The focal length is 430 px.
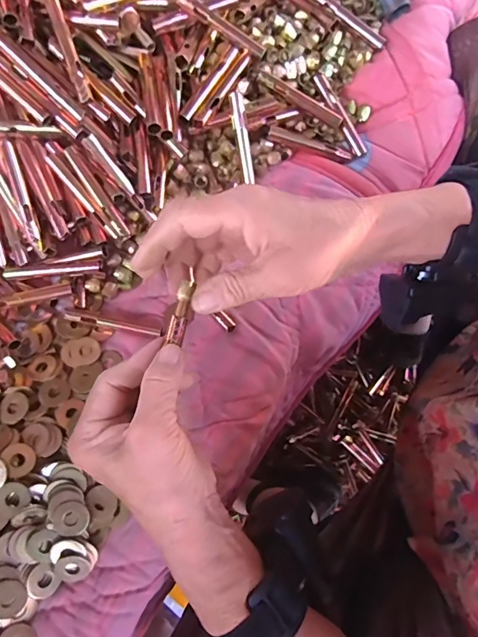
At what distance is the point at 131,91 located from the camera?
37.2 cm

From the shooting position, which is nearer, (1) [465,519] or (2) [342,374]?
(1) [465,519]

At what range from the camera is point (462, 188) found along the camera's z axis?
0.28 meters

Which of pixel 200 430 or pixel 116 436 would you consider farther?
pixel 200 430

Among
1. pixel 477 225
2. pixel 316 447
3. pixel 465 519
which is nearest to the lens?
pixel 477 225

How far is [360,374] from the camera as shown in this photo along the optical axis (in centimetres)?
74.9

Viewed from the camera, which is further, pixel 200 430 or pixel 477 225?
pixel 200 430

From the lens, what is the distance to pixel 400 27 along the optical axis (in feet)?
1.44

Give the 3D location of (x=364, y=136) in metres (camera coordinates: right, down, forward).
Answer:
(0.120, -0.173, 0.431)

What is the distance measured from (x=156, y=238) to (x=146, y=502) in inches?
5.96

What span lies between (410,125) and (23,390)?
0.42m

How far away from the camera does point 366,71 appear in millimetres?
434

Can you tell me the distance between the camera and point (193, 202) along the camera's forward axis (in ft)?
0.83

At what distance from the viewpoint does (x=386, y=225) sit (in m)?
0.26

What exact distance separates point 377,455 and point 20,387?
21.69 inches

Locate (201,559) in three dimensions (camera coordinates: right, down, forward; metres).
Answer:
(-0.021, 0.135, 0.234)

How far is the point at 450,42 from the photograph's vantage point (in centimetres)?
45.3

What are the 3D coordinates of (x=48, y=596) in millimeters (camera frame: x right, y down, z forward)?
(-138, 202, 299)

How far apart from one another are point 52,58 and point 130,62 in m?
0.07

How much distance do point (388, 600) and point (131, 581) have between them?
0.676ft

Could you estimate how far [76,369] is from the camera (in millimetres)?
358

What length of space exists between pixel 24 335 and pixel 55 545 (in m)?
0.17

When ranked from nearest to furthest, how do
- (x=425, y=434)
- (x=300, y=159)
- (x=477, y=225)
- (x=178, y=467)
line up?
(x=178, y=467) < (x=477, y=225) < (x=425, y=434) < (x=300, y=159)
